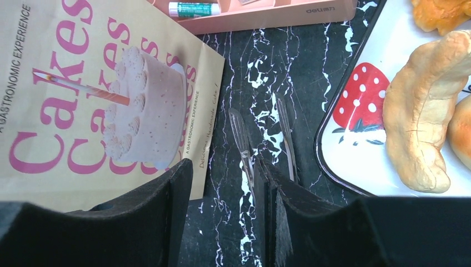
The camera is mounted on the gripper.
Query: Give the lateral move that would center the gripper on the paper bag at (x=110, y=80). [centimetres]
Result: left by 10.4
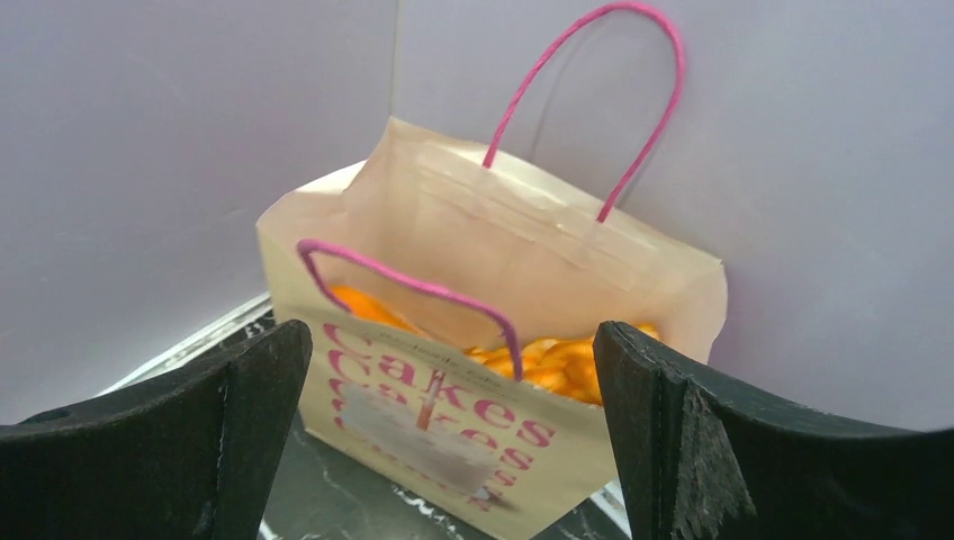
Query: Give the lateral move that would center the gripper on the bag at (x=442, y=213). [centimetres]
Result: left by 1.3
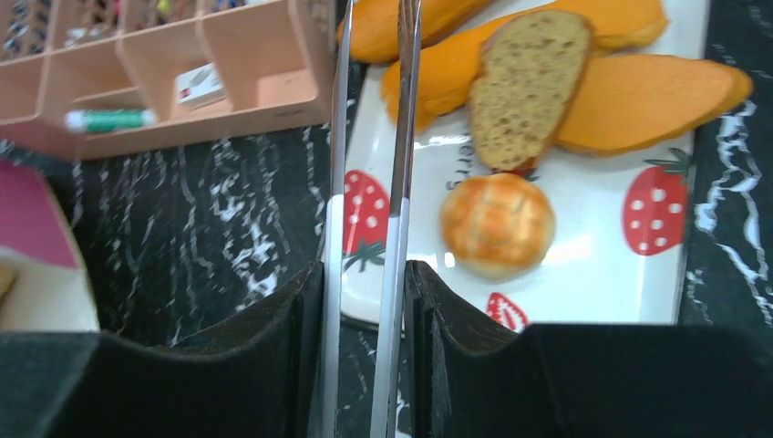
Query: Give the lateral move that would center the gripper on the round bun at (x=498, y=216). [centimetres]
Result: right by 8.4
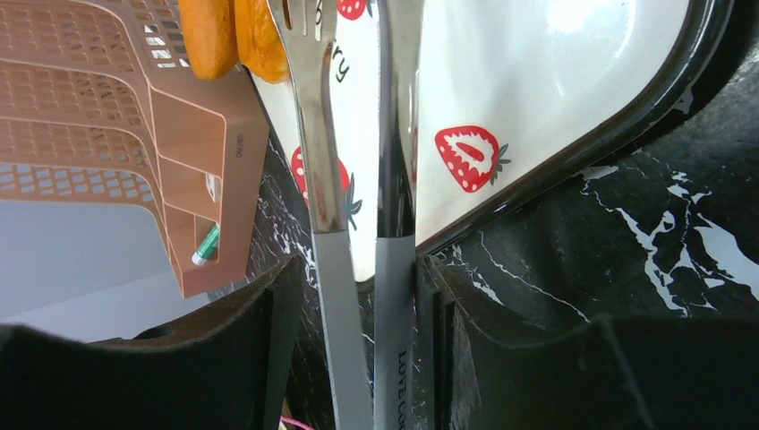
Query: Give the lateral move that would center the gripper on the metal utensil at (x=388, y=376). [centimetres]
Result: right by 1.1
